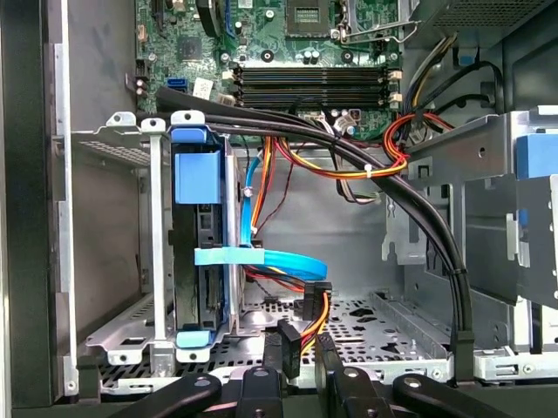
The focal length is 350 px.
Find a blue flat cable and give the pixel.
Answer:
(279, 259)

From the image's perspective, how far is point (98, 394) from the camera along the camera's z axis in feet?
0.543

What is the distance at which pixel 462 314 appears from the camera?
0.200 m

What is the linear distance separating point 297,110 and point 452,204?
0.156m

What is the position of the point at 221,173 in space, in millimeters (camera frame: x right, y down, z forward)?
(-32, -22, 193)

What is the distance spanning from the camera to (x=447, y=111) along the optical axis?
33.5 cm

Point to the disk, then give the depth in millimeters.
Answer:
(198, 174), 178 millimeters

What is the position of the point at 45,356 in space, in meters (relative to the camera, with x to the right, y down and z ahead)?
(-0.109, 0.067, 0.160)

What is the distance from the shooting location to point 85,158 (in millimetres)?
225

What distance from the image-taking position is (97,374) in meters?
0.167

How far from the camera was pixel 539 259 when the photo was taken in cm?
16.0

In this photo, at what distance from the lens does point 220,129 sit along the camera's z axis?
0.244m

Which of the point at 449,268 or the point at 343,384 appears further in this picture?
the point at 449,268

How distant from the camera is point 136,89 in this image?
0.312 m

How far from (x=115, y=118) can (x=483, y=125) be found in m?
0.207

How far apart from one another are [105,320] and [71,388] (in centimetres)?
7.5

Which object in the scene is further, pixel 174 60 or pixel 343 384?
pixel 174 60
